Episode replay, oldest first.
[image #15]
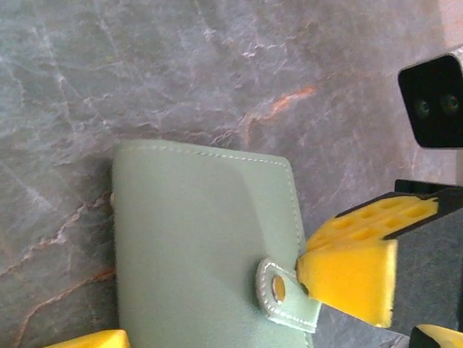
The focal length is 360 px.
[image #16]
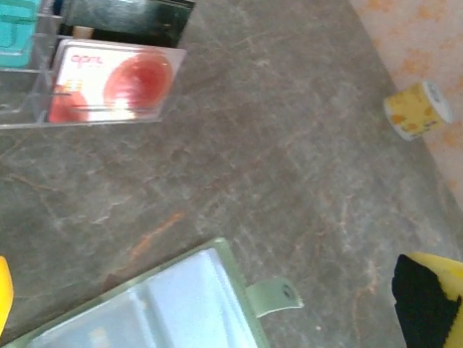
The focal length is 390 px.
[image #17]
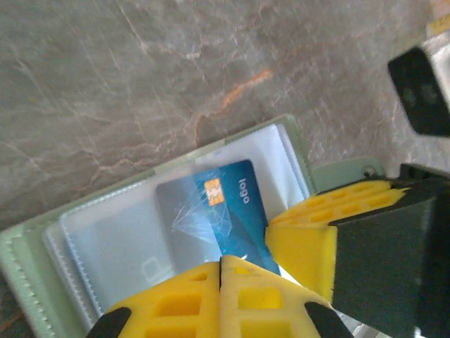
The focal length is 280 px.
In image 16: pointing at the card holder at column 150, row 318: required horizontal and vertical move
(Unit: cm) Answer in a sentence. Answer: The planar move that aligns the end effector with the card holder at column 150, row 318 is 2.9cm left and 12.7cm down.
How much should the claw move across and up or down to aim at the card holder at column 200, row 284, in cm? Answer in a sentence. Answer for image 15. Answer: Pointing the fingers straight at the card holder at column 200, row 284 calls for a shift of 2.2cm left and 0.6cm up.
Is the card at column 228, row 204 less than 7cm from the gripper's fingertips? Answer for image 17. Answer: yep
